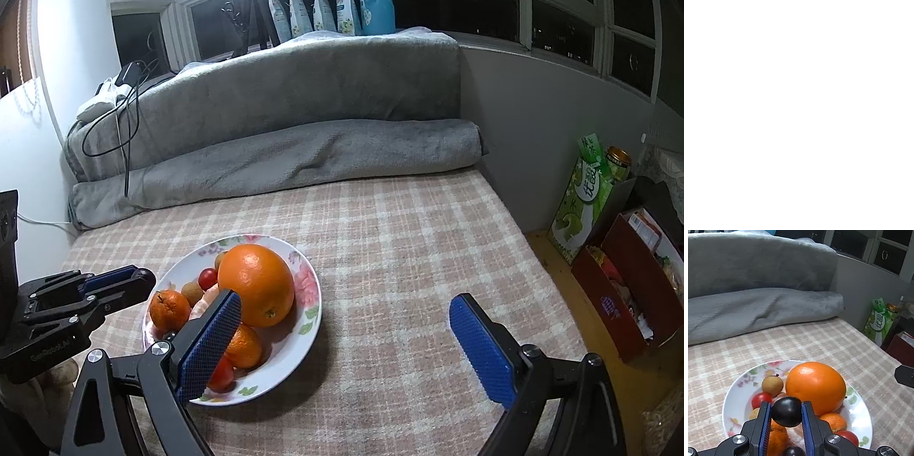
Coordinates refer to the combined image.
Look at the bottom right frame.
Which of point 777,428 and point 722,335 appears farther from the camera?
point 722,335

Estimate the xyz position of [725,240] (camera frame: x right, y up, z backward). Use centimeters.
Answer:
(-13.4, 19.6, -26.0)

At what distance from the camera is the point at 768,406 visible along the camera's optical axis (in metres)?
0.11

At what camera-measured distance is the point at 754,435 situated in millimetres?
77

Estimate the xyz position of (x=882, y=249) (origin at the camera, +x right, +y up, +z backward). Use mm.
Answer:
(962, 1121, -1660)

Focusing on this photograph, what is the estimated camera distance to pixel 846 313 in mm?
659

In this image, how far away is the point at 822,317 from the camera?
46.0 centimetres

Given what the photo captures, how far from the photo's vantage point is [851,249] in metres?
1.59

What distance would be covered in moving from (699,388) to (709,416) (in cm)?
5.1

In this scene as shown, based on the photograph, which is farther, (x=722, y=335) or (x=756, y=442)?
(x=722, y=335)

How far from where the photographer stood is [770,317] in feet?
1.23

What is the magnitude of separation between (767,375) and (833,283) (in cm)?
39.4

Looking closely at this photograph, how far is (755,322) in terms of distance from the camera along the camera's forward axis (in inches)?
13.73

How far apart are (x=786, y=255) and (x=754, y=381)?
0.29 m

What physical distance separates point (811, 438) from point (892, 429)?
0.22m

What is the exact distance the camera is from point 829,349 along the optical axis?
36.9 centimetres

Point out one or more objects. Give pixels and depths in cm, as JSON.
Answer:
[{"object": "floral white plate", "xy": [736, 400], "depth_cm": 18.2}, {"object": "dark plum", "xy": [786, 412], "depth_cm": 11.1}, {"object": "brown longan", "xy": [772, 386], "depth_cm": 20.2}]

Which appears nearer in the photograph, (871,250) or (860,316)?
(860,316)
